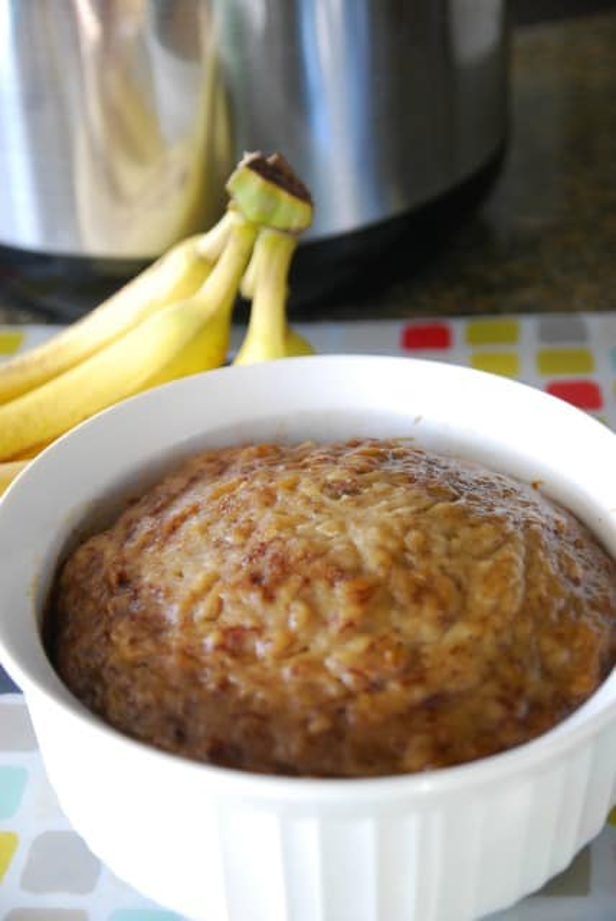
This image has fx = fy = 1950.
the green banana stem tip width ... 4 centimeters.
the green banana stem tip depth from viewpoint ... 92 centimeters.
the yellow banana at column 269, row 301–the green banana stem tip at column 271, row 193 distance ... 6 centimeters.
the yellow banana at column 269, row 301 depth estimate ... 95 centimeters.
